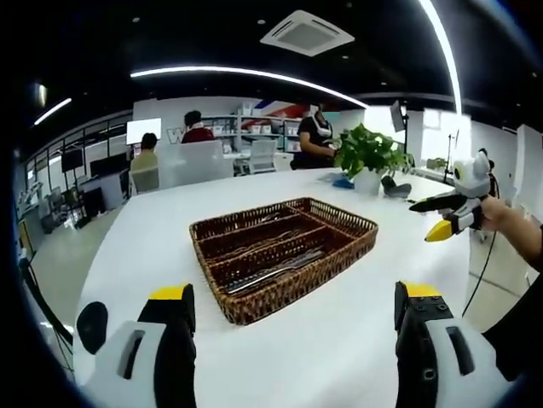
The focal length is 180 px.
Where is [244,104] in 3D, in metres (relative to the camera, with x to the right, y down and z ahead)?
(-0.841, -2.859, 4.616)

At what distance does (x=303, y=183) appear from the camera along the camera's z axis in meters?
0.930

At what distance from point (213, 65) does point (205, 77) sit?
94.5 cm

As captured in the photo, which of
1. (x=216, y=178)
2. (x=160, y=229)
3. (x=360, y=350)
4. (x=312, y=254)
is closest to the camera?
(x=360, y=350)

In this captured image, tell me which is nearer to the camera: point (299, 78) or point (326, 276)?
point (326, 276)

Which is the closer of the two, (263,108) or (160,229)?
(160,229)

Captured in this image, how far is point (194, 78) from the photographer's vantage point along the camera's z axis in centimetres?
340.2

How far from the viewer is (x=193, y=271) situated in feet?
0.977

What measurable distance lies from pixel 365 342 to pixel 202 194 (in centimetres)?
80.6

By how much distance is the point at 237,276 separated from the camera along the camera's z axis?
0.271 metres

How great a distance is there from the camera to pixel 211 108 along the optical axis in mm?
4532

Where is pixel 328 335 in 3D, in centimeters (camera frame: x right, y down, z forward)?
(6.7, 16.3, 17.3)

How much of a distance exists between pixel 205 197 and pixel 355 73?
4346 mm

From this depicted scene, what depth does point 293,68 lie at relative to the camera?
10.555 feet

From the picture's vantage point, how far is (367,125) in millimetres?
4731

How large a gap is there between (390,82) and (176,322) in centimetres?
502.7

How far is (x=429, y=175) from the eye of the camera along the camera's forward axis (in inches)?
85.69

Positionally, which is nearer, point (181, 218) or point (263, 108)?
point (181, 218)

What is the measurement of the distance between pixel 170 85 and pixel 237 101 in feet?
6.962

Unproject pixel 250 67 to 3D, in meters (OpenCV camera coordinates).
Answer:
(-0.537, -2.924, 3.062)

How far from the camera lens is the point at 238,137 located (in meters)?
4.840

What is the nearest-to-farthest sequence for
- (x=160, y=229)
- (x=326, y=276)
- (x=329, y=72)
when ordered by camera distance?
1. (x=326, y=276)
2. (x=160, y=229)
3. (x=329, y=72)

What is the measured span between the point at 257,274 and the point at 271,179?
0.811 m
